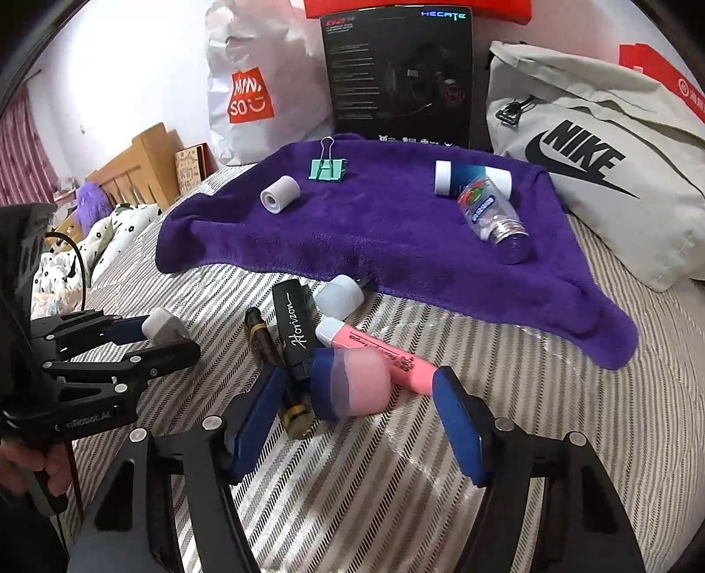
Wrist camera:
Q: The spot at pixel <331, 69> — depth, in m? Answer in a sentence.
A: The estimated depth of the spot at pixel <331, 69> from the camera is 0.287m.
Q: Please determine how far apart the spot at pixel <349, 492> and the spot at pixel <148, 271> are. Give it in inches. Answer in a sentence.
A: The segment joining the spot at pixel <349, 492> and the spot at pixel <148, 271> has a length of 11.5in.
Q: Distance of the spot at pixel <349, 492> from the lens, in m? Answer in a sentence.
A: The distance between the lens and the spot at pixel <349, 492> is 0.101m.
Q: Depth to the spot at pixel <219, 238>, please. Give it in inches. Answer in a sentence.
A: The depth of the spot at pixel <219, 238> is 7.9in.
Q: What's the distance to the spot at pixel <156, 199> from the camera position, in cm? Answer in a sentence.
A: Measured from the camera, the spot at pixel <156, 199> is 71.3cm away.
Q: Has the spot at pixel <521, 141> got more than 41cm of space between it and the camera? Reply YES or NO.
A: NO
